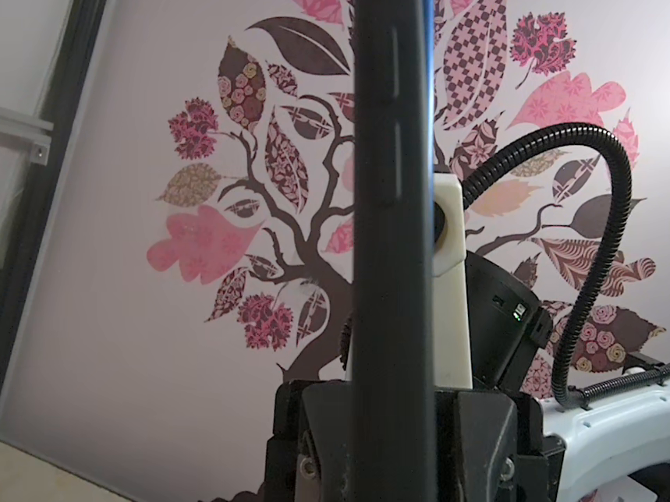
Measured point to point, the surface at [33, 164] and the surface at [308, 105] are 17.1 inches apart.
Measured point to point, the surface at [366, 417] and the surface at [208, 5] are 33.7 inches apart.
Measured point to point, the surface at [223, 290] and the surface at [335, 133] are 10.8 inches apart.
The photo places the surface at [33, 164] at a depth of 33.5 inches.
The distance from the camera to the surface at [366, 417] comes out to 2.4 inches.
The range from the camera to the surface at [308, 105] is 30.4 inches.
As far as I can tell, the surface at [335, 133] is 30.0 inches from the camera.
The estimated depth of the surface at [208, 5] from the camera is 32.1 inches.
